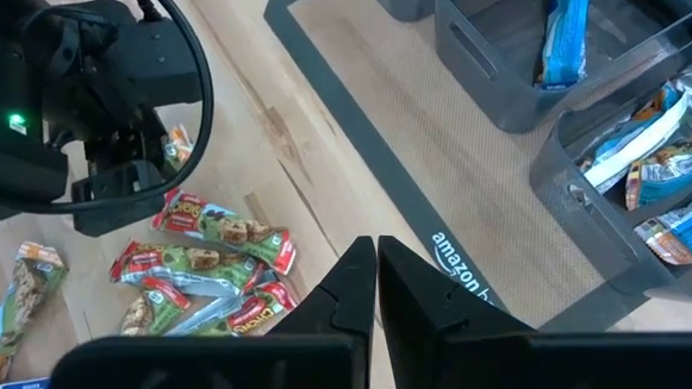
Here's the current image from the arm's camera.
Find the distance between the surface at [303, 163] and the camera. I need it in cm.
34.2 cm

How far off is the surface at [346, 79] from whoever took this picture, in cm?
36.1 cm

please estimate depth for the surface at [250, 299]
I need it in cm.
29.2 cm

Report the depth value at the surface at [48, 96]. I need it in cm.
21.6 cm

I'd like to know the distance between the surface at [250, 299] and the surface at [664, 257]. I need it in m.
0.298 m

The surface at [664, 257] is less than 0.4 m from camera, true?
yes

